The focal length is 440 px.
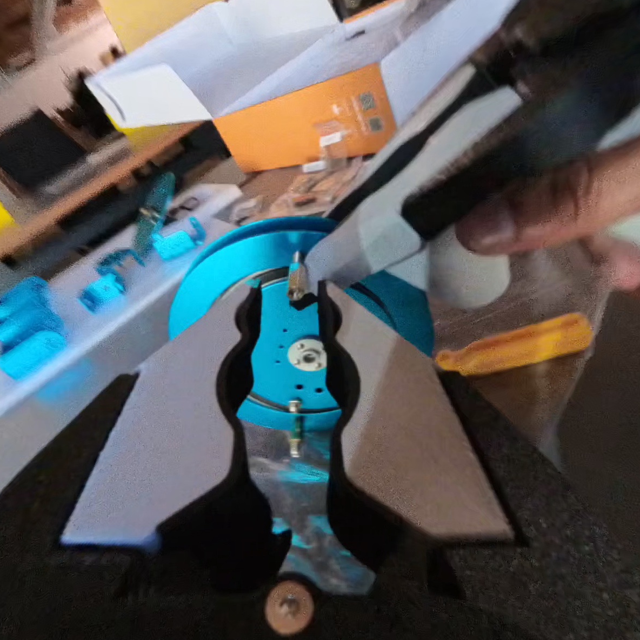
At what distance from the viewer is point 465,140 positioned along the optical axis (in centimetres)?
12.2

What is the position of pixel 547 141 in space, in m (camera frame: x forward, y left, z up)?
(0.106, -0.052, 0.042)

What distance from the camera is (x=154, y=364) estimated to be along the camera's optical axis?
9.5 cm

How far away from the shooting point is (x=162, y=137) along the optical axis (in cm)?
123.2

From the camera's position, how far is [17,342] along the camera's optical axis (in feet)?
1.540

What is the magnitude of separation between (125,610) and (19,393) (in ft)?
1.488

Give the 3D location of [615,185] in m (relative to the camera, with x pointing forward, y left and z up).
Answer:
(0.116, -0.074, 0.034)

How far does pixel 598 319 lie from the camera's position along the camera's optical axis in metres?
0.224

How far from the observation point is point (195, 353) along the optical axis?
0.097 meters

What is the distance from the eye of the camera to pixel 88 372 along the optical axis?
0.391 meters

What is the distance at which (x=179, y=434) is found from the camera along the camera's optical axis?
0.077m

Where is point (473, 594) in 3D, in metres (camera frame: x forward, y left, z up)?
(0.058, -0.019, -0.036)

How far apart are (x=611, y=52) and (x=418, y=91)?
0.411 m

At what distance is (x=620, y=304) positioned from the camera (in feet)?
0.738
